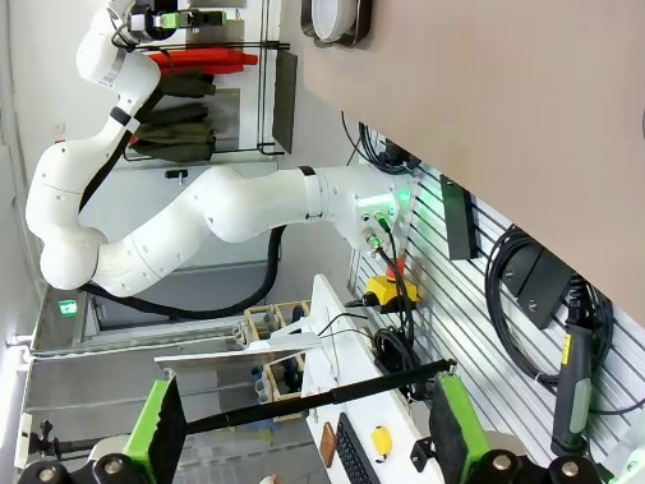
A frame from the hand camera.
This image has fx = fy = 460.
Input: I'd like to know the distance between the spot at pixel (331,158) and the spot at pixel (75,419). Give it in feet. A rough figure will do. Spell it out.
Output: Ten feet.
Input: Say the depth of the spot at pixel (4,15). Give it in feet. A rough figure will do. Spell it out.
Output: Ten feet.
Input: Tell me how far into the scene the spot at pixel (30,150) sits, measured from the camera. Give it in feet. A rough figure will do. Spell it out.
Output: Twelve feet.
Input: Where along the depth axis is the spot at pixel (219,114), counting from the camera in feet? A rough figure will do. Spell it out.
Output: Fourteen feet.
Input: Is the spot at pixel (410,325) in excess of 4.9 feet from the lens? Return a boolean.
Output: False
